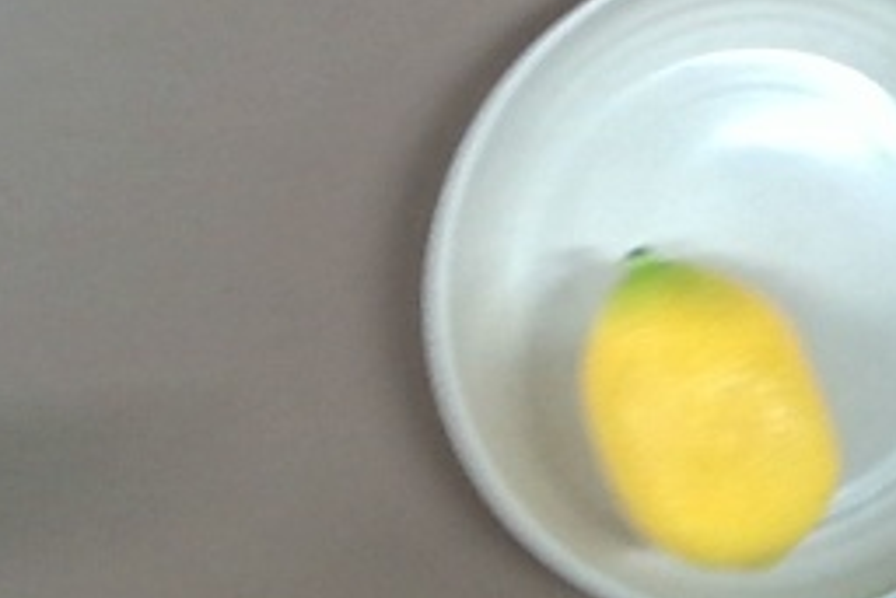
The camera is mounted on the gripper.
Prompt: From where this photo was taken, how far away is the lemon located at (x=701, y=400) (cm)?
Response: Around 35 centimeters

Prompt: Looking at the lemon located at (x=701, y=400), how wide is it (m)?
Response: Around 0.06 meters

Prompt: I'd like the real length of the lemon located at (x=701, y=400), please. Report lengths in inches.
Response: Around 4 inches

